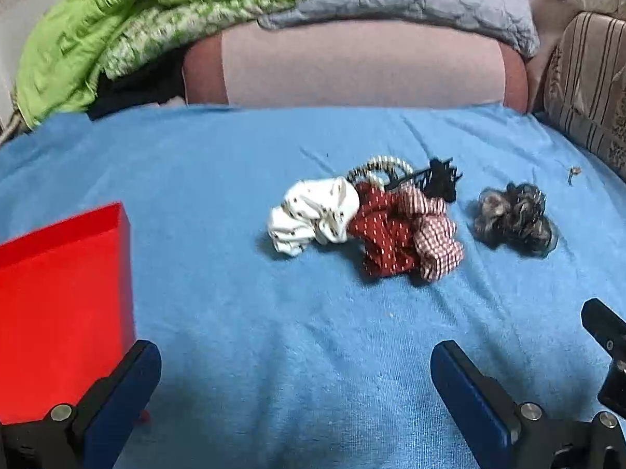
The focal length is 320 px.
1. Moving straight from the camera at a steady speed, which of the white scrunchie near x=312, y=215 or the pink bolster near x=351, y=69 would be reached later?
The pink bolster
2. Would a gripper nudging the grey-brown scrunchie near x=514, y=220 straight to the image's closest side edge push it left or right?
Right
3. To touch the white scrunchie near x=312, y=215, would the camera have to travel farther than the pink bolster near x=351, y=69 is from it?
No
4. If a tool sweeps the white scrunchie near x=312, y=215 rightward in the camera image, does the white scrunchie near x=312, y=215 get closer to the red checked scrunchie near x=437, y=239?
Yes
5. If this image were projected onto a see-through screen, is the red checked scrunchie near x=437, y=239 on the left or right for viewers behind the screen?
Left
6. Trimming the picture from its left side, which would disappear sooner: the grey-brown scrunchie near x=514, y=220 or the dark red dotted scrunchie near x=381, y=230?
The dark red dotted scrunchie
